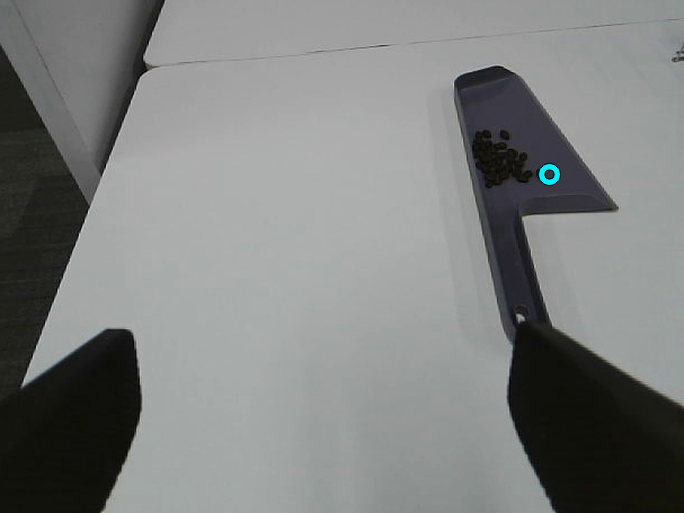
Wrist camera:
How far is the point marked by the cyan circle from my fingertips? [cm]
~43.5 centimeters
